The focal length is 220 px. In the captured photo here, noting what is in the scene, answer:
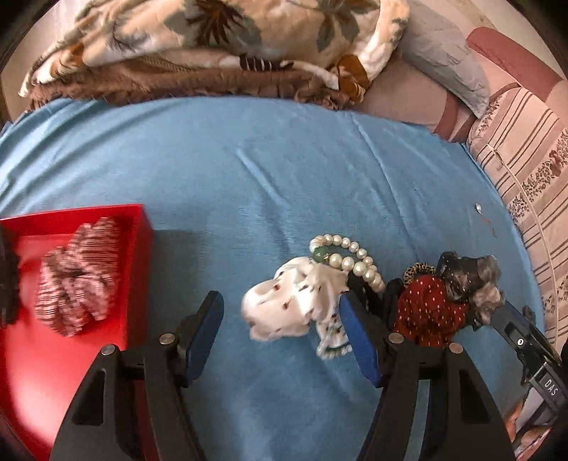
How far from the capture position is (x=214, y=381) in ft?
0.38

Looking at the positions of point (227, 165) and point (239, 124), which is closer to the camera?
point (227, 165)

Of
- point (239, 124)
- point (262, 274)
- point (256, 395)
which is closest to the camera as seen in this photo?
point (256, 395)

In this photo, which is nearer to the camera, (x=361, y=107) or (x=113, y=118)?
(x=113, y=118)

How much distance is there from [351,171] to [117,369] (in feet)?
0.89

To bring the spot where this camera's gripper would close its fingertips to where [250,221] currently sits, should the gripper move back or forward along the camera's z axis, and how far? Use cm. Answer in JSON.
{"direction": "forward", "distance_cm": 5.1}

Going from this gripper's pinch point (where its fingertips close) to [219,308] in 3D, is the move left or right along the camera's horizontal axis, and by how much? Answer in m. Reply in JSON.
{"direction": "left", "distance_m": 0.032}

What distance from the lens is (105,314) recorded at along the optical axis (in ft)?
0.32

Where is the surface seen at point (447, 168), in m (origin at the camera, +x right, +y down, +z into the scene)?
(0.328, -0.137, 0.327)

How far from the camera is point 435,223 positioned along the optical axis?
0.771 feet

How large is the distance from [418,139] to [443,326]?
0.40 m

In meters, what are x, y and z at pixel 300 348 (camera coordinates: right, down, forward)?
(0.013, 0.078, 0.139)

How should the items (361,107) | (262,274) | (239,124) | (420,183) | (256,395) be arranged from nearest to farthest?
1. (256,395)
2. (262,274)
3. (239,124)
4. (420,183)
5. (361,107)

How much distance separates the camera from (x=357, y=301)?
0.10 metres

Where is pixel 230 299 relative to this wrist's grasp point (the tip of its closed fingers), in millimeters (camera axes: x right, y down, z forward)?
(-36, 9, 16)

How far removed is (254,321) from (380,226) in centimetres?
16.5

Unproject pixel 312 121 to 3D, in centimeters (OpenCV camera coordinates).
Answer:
(4.5, -17.1, 28.7)

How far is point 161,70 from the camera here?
9.08 inches

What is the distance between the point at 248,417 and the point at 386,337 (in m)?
0.11

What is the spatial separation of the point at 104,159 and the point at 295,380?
0.29 m

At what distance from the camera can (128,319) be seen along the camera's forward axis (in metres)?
0.10

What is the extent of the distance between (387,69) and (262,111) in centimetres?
28.3

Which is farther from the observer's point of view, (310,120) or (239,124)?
(310,120)

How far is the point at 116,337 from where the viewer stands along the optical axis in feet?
0.35

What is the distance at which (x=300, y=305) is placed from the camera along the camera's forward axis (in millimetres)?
107

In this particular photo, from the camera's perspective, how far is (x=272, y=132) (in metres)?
0.25

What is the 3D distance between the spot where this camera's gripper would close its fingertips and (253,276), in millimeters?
36
